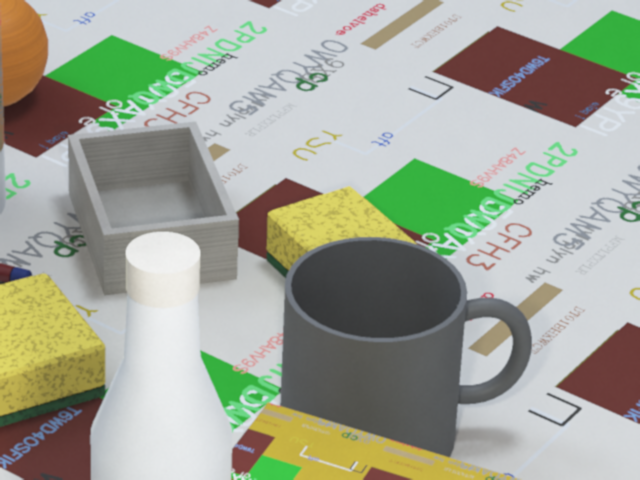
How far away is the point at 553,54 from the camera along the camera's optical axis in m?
1.716

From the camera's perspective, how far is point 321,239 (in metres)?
1.476

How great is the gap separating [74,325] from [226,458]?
26.6cm

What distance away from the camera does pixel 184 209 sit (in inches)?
60.99

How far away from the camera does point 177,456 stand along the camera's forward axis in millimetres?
1136

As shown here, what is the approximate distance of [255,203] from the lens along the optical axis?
1563mm

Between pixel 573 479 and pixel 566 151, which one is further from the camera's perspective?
pixel 566 151

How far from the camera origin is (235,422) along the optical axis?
1394 millimetres

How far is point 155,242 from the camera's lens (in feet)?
3.662

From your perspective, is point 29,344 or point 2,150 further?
point 2,150

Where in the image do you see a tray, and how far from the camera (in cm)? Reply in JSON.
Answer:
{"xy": [150, 197], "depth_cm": 155.8}

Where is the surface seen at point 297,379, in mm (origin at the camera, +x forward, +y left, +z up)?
(1340, 11, -68)

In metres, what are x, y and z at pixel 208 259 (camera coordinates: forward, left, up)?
(1.487, 0.060, -0.011)

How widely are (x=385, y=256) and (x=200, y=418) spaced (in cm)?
26.2

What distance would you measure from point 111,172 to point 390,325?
9.20 inches

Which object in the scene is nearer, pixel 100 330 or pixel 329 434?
pixel 329 434

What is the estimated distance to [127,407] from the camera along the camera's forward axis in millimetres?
1135

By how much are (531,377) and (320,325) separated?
0.169 m
